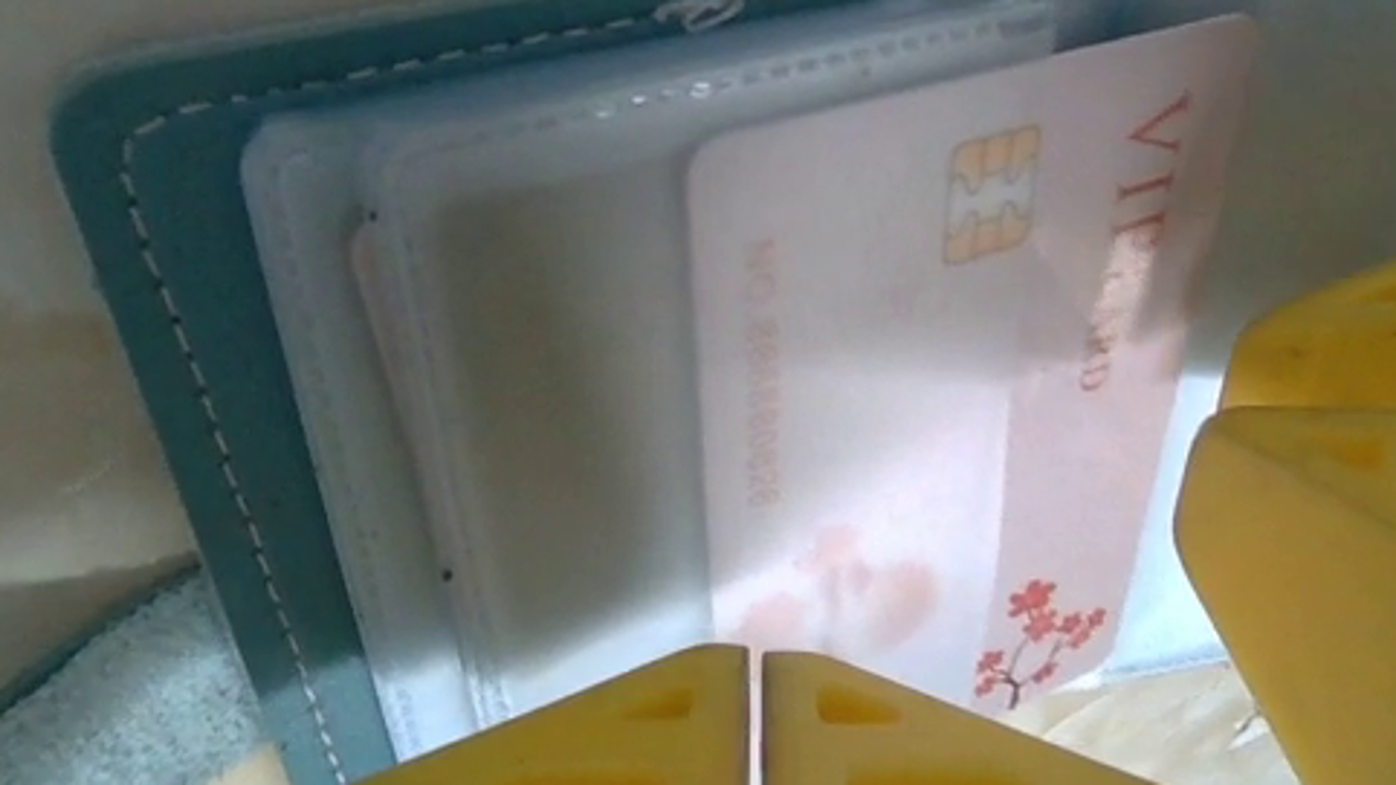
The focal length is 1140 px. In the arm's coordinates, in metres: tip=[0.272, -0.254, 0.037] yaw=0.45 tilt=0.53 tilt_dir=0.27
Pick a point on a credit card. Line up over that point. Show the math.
Credit card: at (971, 369)
Spot straight below the gripper: (686, 601)
Offset right in the image: about 0.029 m
Offset up in the image: about 0.017 m
Image right, in the arm's axes = (cos(yaw), sin(yaw)) = (cos(0.45), sin(0.45)) = (0.900, 0.435)
Image up, in the arm's axes = (-sin(yaw), cos(yaw)) = (-0.435, 0.900)
Move = offset right * image right + offset up * image up = 0.029 * (0.900, 0.435) + 0.017 * (-0.435, 0.900) = (0.019, 0.028) m
Goal = tip + move = (0.272, -0.254) + (0.019, 0.028) = (0.291, -0.226) m
Length of the move = sqrt(0.019^2 + 0.028^2) = 0.034 m
Lined up to begin with (within 0.02 m)? 0.034 >= 0.02, so no
